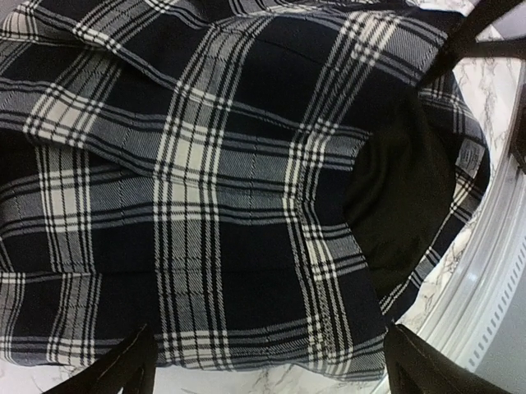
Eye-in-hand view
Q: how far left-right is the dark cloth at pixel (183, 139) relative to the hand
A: Something like 5.2 cm to the left.
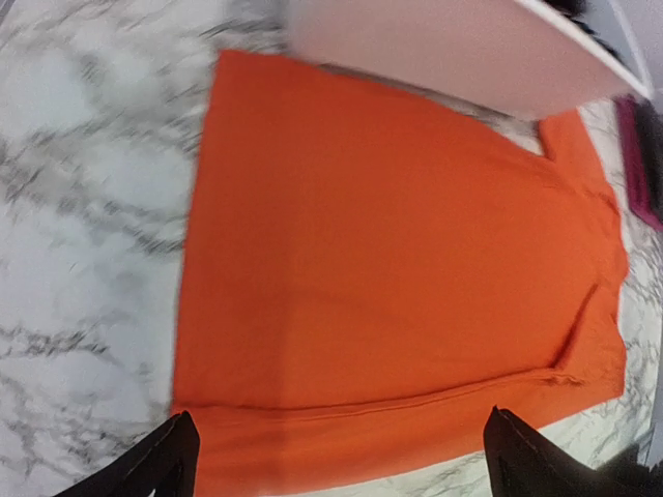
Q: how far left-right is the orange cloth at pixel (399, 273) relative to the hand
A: Something like 4.8 cm to the right.
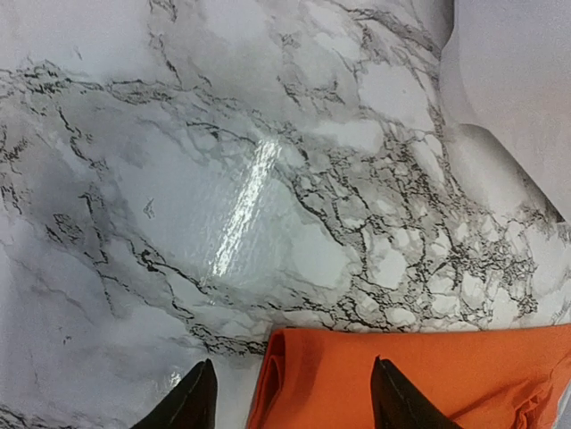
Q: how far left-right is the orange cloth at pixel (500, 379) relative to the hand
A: Something like 19.4 cm to the right.
